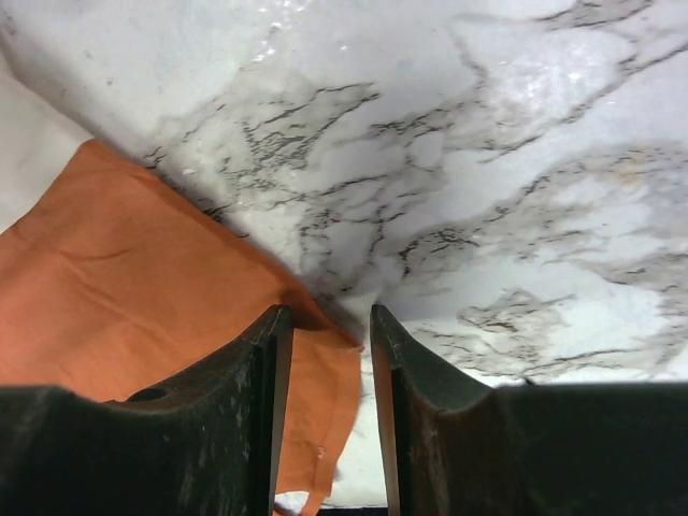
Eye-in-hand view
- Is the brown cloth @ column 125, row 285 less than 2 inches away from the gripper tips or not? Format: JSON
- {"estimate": false}
